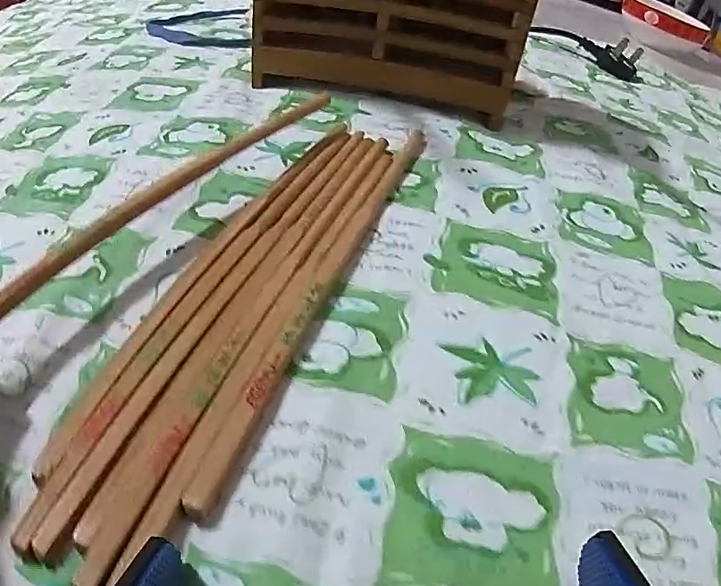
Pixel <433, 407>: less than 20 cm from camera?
Yes.
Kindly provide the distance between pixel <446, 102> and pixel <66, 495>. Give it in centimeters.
Approx. 25.5 cm.
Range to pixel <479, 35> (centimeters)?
Approx. 26.1 cm.
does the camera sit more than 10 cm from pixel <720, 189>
Yes.
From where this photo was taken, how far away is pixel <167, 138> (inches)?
Approx. 9.6 in.
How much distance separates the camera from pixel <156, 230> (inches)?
Approx. 7.6 in.
